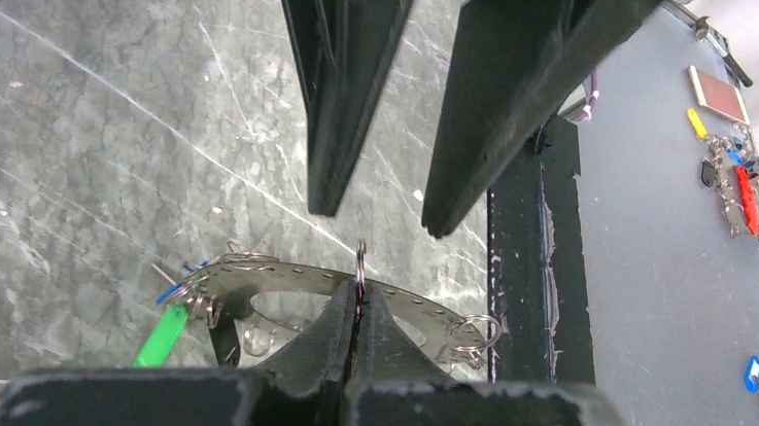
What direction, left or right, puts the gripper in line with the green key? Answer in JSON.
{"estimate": "left"}
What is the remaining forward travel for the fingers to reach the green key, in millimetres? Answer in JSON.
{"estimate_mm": 35}
